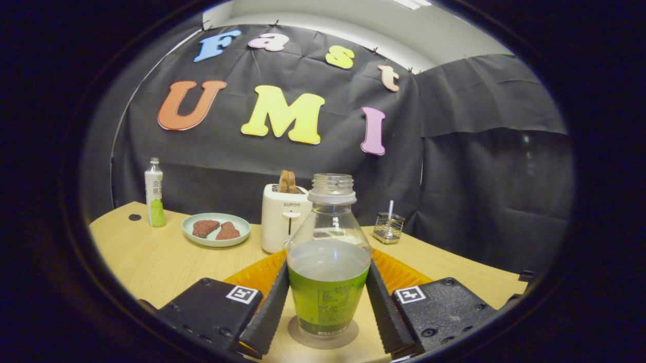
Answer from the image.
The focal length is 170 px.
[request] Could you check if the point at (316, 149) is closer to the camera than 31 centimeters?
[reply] No
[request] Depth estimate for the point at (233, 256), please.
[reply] 28.3 centimeters
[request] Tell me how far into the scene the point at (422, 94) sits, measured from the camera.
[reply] 94.5 centimeters
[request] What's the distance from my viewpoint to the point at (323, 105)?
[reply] 70.1 centimeters
